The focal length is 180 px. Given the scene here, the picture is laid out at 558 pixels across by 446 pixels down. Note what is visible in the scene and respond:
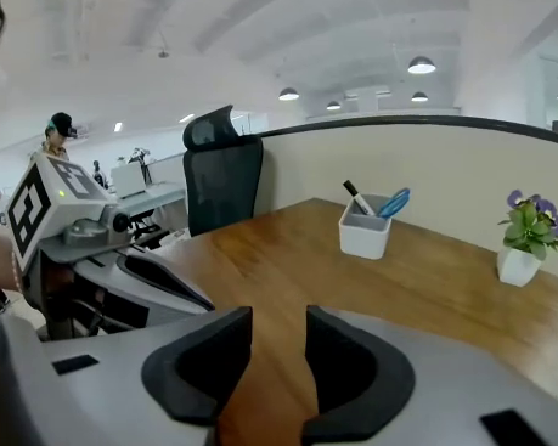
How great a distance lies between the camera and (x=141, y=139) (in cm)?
421.8

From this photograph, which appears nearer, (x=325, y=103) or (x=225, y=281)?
(x=225, y=281)

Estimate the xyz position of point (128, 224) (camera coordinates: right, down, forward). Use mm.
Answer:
(-141, 2, 144)

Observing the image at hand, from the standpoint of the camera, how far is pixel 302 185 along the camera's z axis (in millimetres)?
714

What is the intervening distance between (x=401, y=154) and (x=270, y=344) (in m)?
0.560

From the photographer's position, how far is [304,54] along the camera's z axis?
3.401 m

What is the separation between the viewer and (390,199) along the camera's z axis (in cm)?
33.1

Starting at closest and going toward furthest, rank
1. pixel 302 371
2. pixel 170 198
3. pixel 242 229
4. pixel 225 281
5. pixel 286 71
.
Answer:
pixel 302 371, pixel 225 281, pixel 242 229, pixel 170 198, pixel 286 71

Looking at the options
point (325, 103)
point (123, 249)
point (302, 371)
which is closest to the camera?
point (123, 249)

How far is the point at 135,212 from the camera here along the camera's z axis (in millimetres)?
1032

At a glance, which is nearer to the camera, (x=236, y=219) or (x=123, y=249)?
(x=123, y=249)

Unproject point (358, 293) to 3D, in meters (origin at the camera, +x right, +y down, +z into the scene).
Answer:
(0.117, 0.106, 0.252)

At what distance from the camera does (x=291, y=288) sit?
283 mm

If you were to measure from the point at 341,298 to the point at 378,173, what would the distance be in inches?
16.83

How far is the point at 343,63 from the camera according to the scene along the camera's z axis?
350.5cm

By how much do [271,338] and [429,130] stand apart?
0.603 metres

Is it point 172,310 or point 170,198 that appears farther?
point 170,198

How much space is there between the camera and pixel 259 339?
205 mm

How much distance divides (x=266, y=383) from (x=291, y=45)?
203.17 inches

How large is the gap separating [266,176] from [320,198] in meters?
0.284

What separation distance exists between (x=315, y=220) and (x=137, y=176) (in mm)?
1575

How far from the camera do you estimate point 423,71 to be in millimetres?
2089

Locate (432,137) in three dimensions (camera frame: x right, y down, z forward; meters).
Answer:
(0.420, -0.229, 0.386)
